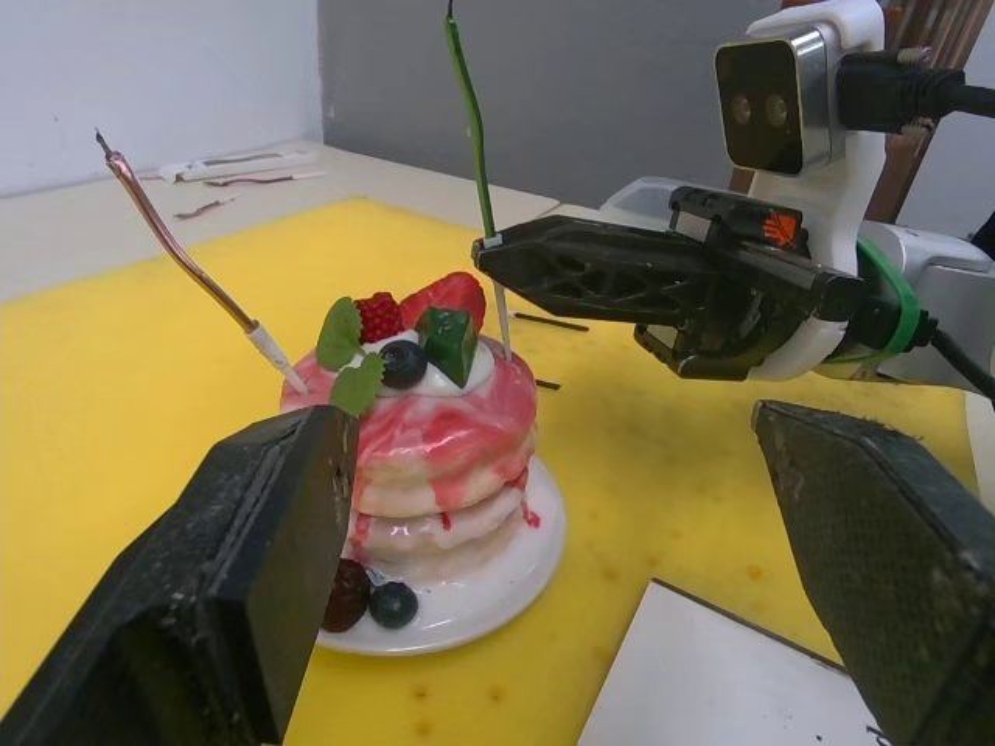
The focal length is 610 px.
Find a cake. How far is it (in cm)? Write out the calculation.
Position in the image: (443, 407)
Edge pixels: (366, 299), (482, 563)
Span in the image = sqrt((482 - 366)^2 + (563 - 299)^2) = 288 px
True span: about 8.9 cm
Distance = focal length * true span / span in the image = 610 * 8.9 / 288 = 18.9 cm
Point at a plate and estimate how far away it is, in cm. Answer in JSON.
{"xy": [474, 605], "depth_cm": 18.2}
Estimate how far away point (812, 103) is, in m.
0.174
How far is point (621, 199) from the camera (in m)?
0.505
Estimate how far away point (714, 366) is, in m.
0.210
